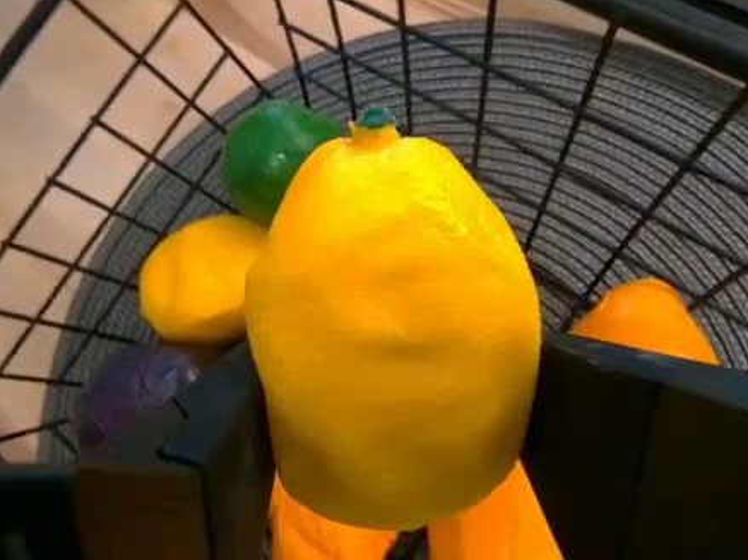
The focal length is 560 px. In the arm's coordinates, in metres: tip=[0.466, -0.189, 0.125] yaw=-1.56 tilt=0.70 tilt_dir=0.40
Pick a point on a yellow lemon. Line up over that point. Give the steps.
Yellow lemon: pixel (397, 338)
Going straight down, the gripper lands at: (390, 346)
Offset right in the picture ≈ 0.008 m
Offset up in the picture ≈ -0.002 m
Picture right, in the arm's axes = (cos(yaw), sin(yaw)) = (cos(-1.56), sin(-1.56)) = (0.011, -1.000)
Picture up, in the arm's axes = (-sin(yaw), cos(yaw)) = (1.000, 0.011)
Move = offset right · picture right + offset up · picture up = 0.008 · (0.011, -1.000) + (-0.002) · (1.000, 0.011) = (-0.002, -0.008) m
Target = tip + move = (0.466, -0.189) + (-0.002, -0.008) = (0.464, -0.197) m
Length of the move = √((-0.002)² + (-0.008)²) = 0.008 m
Lined up already (within 0.02 m)? 0.008 < 0.02, so yes
